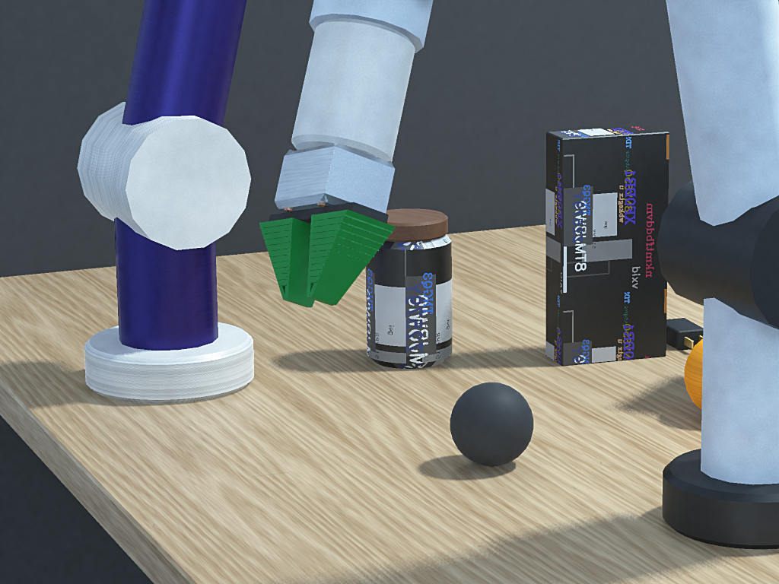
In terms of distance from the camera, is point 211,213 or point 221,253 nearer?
point 211,213

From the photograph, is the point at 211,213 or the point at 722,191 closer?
the point at 722,191

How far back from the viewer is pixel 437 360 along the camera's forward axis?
1.841 meters

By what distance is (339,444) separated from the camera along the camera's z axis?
164.4cm

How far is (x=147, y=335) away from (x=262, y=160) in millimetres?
518

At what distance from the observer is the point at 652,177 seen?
1.830m

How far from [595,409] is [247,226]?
2.074ft

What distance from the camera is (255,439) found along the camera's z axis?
1657 millimetres

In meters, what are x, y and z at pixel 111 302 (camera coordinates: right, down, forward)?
(-0.246, 0.009, 2.077)

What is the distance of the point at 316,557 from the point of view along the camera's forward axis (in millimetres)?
1415

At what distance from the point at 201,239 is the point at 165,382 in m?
0.109

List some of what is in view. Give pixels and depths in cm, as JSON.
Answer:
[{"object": "box", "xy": [605, 244], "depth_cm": 183.0}, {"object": "ball", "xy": [491, 423], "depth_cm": 155.9}]

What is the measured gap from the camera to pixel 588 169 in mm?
1812

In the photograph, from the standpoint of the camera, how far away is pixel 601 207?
5.979 feet

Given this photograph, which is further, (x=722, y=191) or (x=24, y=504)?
(x=24, y=504)

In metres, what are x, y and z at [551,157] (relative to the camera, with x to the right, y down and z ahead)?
(0.127, -0.105, 1.826)

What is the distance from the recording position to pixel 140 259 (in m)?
1.755

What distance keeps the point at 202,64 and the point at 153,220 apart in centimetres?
12.2
